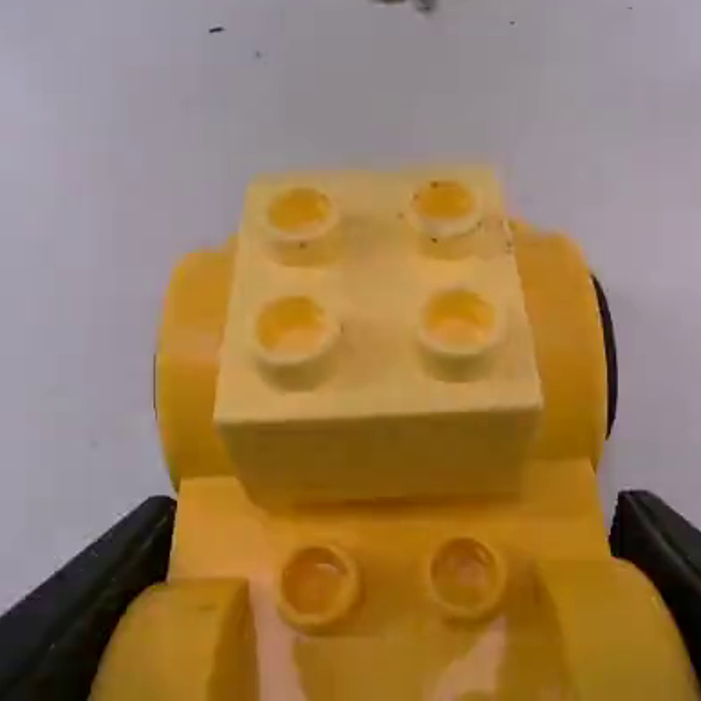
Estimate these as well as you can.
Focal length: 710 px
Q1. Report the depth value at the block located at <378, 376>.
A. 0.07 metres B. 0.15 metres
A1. A.

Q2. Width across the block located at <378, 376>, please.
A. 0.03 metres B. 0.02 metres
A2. A.

